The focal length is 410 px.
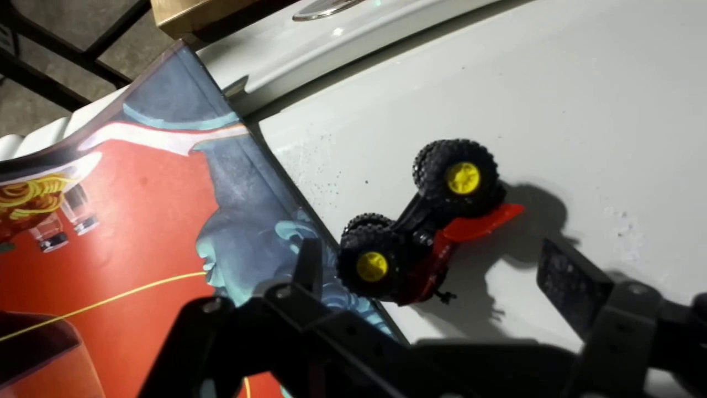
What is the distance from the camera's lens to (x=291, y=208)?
0.740 feet

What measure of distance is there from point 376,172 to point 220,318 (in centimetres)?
13.9

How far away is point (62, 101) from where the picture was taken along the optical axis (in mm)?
891

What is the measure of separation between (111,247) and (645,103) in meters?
0.298

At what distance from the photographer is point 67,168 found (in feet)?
0.837

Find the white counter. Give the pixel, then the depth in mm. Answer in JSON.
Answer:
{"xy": [607, 127], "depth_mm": 200}

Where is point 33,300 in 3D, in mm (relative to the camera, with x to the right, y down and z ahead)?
(-179, 55, 226)

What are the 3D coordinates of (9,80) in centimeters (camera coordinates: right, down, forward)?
(-137.0, -48.1, 160.2)

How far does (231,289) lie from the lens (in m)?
0.225

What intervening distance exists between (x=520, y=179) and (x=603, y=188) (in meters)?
0.038

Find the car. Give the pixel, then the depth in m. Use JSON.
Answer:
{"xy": [425, 235], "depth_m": 0.173}

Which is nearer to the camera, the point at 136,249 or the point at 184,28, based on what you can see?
the point at 136,249

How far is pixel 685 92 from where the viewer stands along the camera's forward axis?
7.61 inches

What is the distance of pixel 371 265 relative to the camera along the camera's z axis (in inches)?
6.70

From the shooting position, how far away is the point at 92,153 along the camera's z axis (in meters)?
0.257

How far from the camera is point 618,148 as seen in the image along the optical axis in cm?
19.7

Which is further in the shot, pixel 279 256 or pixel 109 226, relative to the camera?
pixel 109 226

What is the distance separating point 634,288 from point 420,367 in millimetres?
79
